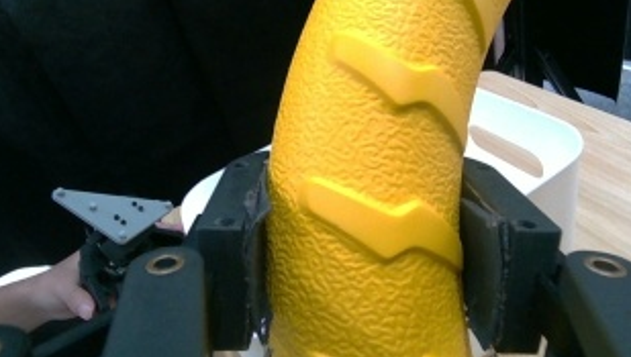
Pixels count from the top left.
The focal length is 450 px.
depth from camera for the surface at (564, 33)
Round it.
4 feet

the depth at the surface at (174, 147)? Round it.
4 feet

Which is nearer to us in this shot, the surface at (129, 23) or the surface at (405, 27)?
the surface at (405, 27)

